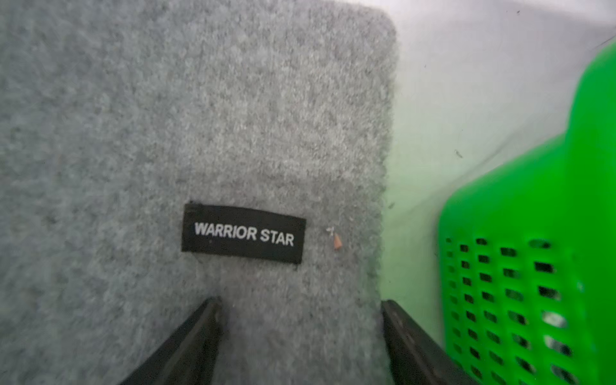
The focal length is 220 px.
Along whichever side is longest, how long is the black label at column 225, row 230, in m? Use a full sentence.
Physically, the black label at column 225, row 230 is about 0.055 m in length.
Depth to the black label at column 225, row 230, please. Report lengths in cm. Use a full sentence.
The black label at column 225, row 230 is at a depth of 9.8 cm.
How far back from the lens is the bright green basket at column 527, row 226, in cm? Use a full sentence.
The range from the camera to the bright green basket at column 527, row 226 is 7.4 cm.
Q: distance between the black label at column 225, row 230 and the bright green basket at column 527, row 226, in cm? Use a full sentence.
As the crow flies, the black label at column 225, row 230 to the bright green basket at column 527, row 226 is 11.6 cm.
